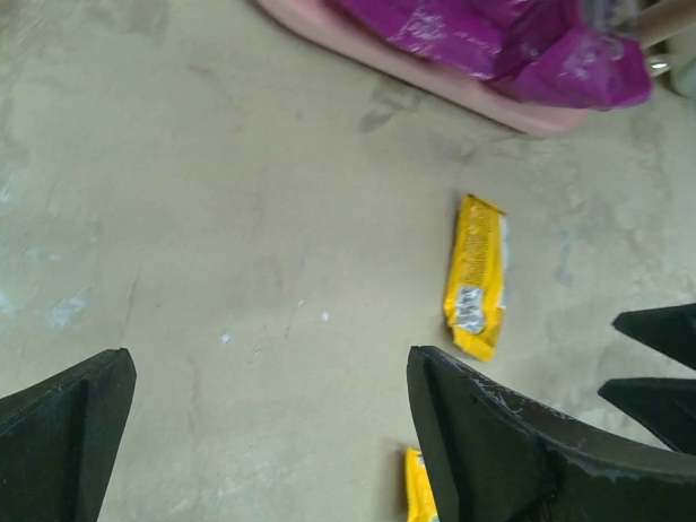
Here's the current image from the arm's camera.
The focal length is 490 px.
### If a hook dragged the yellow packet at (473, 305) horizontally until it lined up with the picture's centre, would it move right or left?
Left.

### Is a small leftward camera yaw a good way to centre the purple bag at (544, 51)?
No.

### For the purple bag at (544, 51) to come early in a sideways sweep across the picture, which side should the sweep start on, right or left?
Right.

